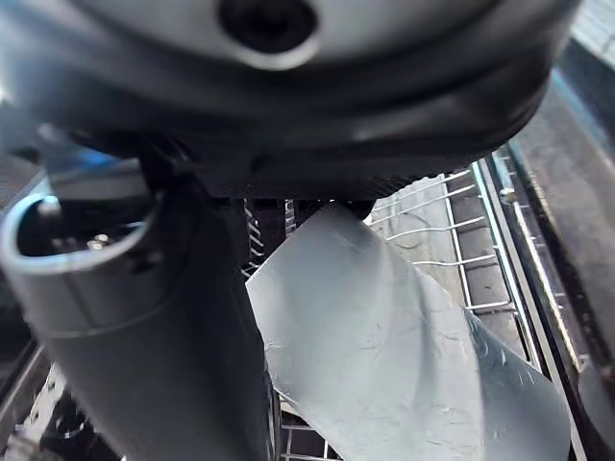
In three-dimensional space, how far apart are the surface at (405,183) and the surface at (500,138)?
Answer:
2.3 centimetres
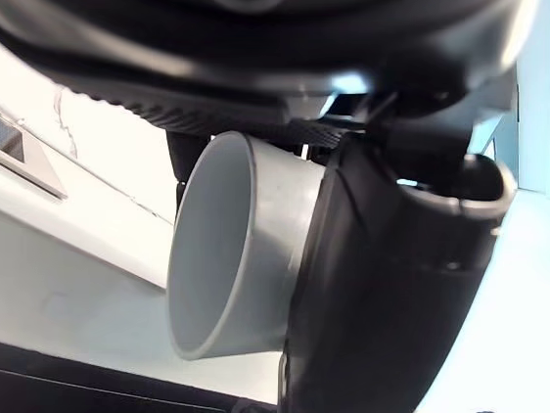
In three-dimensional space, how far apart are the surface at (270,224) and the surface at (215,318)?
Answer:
5.5 centimetres
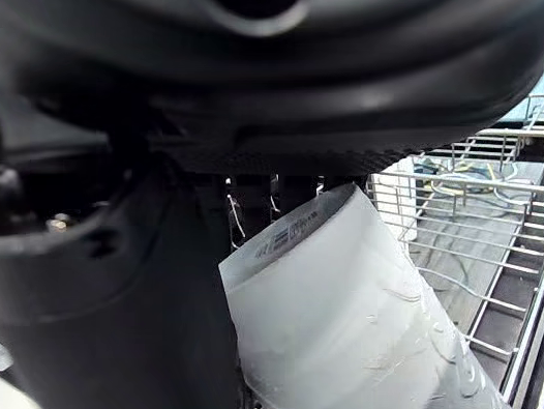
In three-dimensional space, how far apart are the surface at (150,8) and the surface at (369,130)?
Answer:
4.3 centimetres
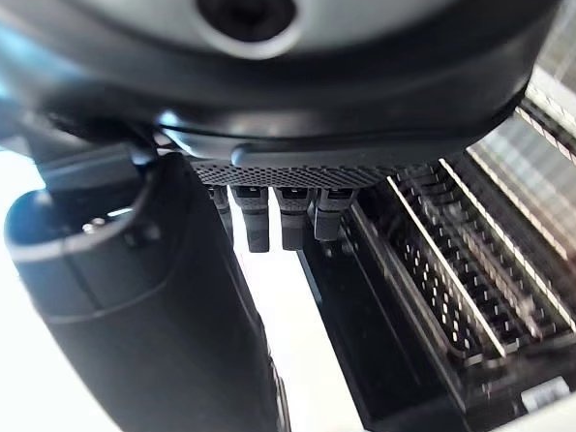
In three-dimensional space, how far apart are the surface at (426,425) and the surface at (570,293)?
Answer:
24.1 centimetres
